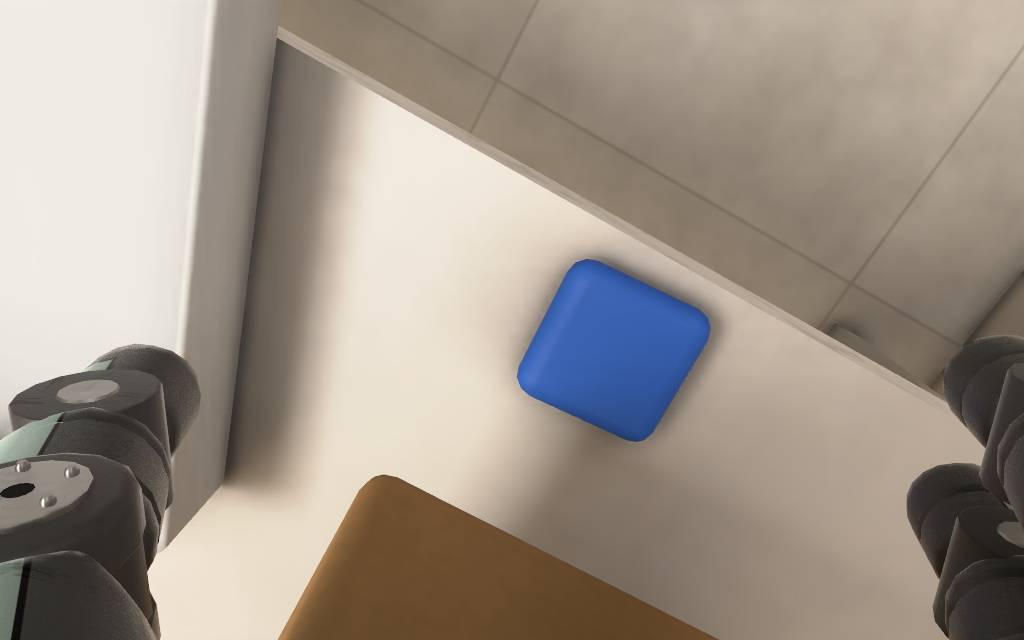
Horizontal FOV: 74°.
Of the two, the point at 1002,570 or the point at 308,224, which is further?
the point at 308,224

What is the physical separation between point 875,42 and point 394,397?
3.028 feet

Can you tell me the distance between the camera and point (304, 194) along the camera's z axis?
0.860 ft

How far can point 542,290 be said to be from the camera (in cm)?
26.8

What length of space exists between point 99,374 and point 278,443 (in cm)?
16.8

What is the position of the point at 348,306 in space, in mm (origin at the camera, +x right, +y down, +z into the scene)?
(-66, -5, 275)

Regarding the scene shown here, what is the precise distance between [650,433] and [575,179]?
76.5 centimetres

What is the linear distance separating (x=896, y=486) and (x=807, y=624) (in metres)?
0.076

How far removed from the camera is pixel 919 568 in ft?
0.969

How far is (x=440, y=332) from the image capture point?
276 mm

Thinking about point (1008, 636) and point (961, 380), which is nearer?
point (1008, 636)

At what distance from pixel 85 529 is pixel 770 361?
0.802 ft

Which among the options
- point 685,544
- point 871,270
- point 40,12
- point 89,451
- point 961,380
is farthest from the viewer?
point 871,270

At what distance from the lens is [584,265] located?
0.251 m

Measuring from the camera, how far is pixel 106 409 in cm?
11.9

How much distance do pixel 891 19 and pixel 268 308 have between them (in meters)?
0.958

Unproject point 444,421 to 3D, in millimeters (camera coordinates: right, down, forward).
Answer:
(-28, 43, 287)

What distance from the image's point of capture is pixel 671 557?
0.986 ft

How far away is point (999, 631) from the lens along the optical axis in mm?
103

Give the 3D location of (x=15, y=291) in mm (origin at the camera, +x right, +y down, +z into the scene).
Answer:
(-201, -12, 276)

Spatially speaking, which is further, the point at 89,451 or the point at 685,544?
the point at 685,544

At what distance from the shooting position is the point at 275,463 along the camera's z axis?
0.297 meters

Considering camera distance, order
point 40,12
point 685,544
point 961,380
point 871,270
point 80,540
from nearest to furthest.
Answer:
point 80,540 → point 961,380 → point 40,12 → point 685,544 → point 871,270
